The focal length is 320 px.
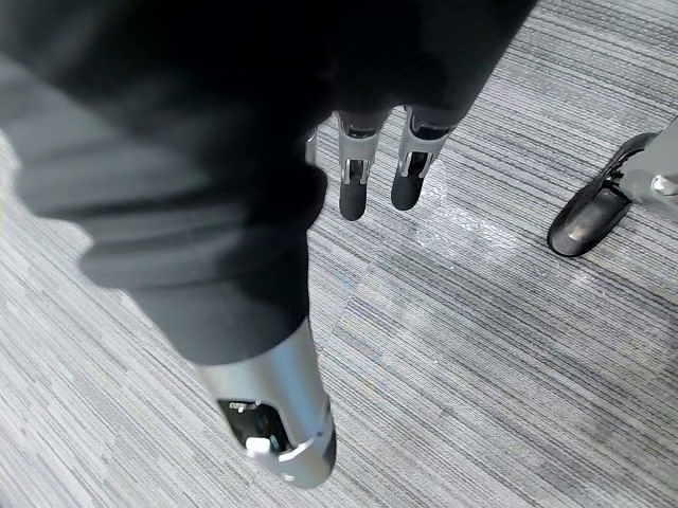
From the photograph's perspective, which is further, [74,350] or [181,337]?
[74,350]

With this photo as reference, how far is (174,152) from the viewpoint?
0.05 metres

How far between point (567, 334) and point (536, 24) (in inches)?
18.85

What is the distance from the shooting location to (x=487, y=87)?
1.697 ft

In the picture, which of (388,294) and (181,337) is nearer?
(181,337)

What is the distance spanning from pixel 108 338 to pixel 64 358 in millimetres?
287

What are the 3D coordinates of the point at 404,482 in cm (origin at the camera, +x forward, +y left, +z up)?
(60.7, -14.5, -41.1)

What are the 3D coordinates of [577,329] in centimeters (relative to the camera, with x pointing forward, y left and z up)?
(49.2, -38.5, -9.9)

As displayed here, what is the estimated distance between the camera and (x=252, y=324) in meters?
0.07

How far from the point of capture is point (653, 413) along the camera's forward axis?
0.46 meters

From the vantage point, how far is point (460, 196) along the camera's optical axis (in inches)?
21.11

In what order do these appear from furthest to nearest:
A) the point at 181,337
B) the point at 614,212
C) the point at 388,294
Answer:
1. the point at 388,294
2. the point at 614,212
3. the point at 181,337

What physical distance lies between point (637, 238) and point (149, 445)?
1184 millimetres

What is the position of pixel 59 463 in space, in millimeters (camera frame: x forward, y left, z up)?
(1168, 980, -726)

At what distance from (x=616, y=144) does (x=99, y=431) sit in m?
1.46

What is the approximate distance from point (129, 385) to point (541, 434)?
3.260 ft

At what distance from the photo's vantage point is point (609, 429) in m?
0.49

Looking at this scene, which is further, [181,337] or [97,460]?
[97,460]

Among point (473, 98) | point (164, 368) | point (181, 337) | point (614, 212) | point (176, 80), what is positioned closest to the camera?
point (176, 80)

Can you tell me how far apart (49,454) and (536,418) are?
63.42 inches

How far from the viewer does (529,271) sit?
50.9 centimetres

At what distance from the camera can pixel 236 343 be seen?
0.257ft

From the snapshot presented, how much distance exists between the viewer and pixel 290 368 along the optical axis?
90 mm
